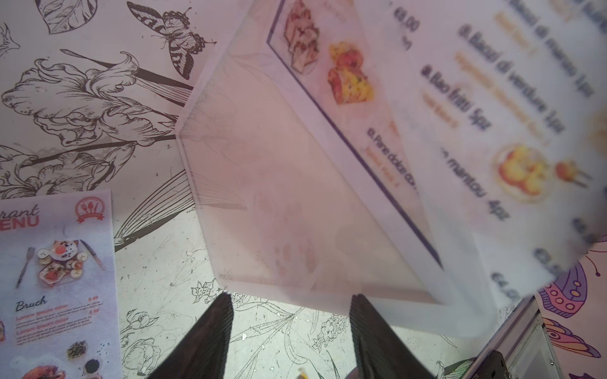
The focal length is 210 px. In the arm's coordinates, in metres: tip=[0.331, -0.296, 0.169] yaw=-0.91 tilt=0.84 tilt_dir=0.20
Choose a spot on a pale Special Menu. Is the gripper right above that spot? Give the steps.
Pale Special Menu: pixel (60, 338)
Going straight down, the gripper lands at: (236, 275)
Offset right in the image: about -0.129 m
Offset up in the image: about -0.042 m
Image right, in the arm's axes = (cos(yaw), sin(yaw)) = (cos(-0.91), sin(-0.91)) = (0.614, -0.790)
Image up, in the arm's axes = (-sin(yaw), cos(yaw)) = (0.790, 0.614)
Move = offset right * image right + offset up * image up = -0.129 * (0.614, -0.790) + (-0.042) * (0.790, 0.614) = (-0.112, 0.076) m
Goal = tip + move = (0.331, -0.296) + (-0.112, 0.076) = (0.219, -0.220) m
Distance to move = sqrt((-0.112)^2 + 0.076^2) = 0.135 m
Lined up (within 0.02 m)? 0.135 >= 0.02, so no
